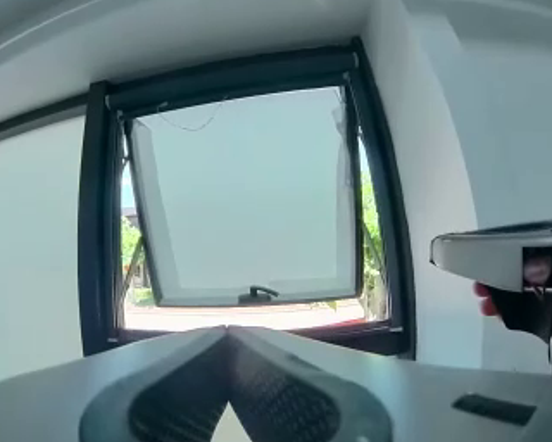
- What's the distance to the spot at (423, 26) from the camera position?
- 45.1 centimeters.
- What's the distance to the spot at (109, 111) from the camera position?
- 72.2 centimeters.
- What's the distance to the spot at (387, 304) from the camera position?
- 71.3 centimeters.
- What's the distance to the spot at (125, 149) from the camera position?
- 80.4 centimeters.
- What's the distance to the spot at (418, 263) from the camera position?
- 64.6 centimeters.
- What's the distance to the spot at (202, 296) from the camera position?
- 102.1 centimeters.
